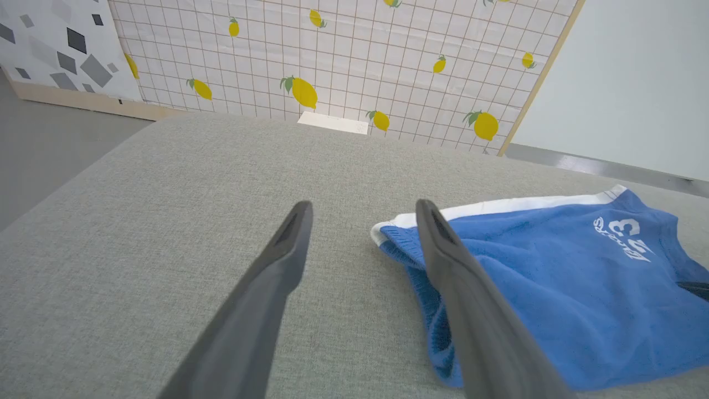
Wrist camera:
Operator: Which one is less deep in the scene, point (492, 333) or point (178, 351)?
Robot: point (492, 333)
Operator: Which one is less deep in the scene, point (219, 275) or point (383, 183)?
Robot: point (219, 275)
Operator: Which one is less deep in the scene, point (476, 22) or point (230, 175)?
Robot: point (230, 175)
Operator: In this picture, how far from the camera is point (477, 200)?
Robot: roughly 29.3 cm
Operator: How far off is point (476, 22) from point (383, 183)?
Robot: roughly 64.5 cm
